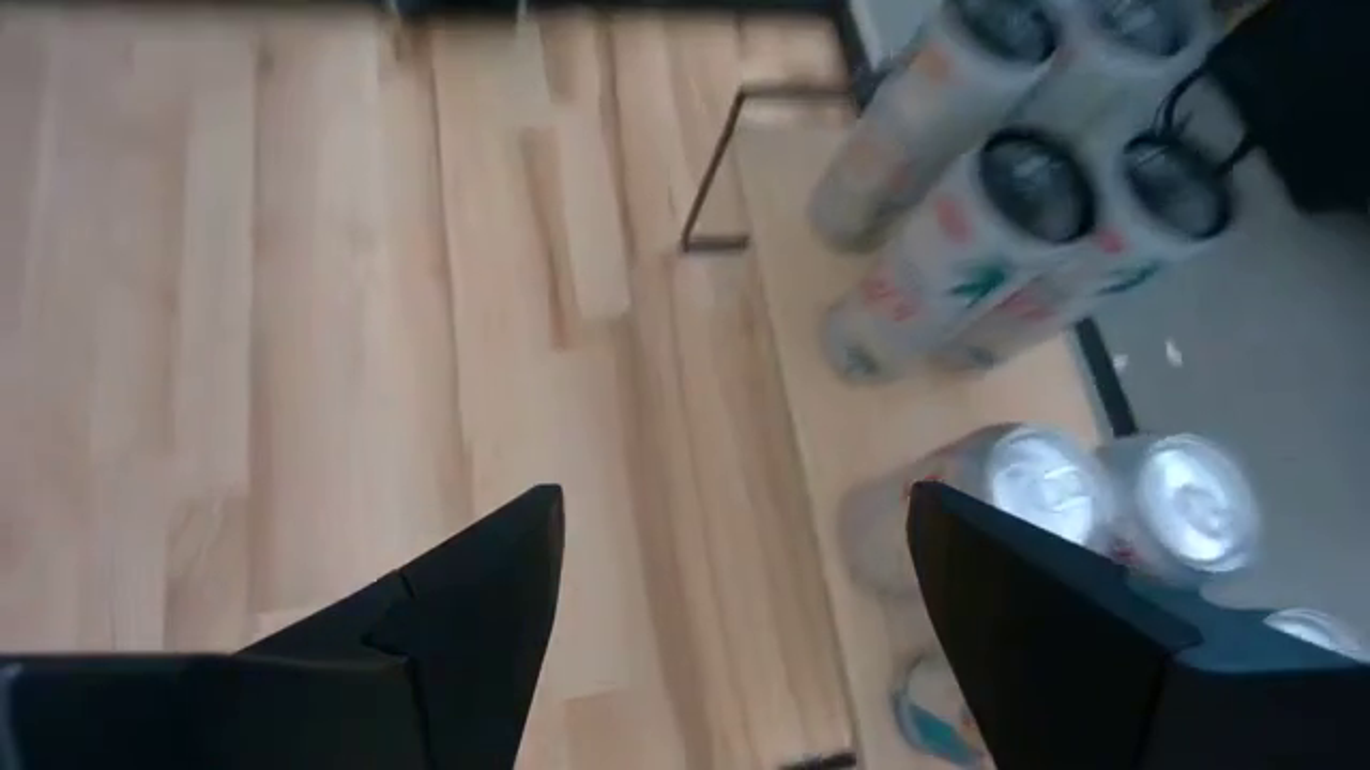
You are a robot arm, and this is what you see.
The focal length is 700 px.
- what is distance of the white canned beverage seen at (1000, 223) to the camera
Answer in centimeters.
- 26.3 centimeters
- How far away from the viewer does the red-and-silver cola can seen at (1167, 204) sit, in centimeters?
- 28.3 centimeters
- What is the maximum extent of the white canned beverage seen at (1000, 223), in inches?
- 6.0 inches
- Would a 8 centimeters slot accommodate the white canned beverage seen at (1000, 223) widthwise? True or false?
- True
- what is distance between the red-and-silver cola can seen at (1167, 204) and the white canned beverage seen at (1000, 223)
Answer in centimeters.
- 8.1 centimeters
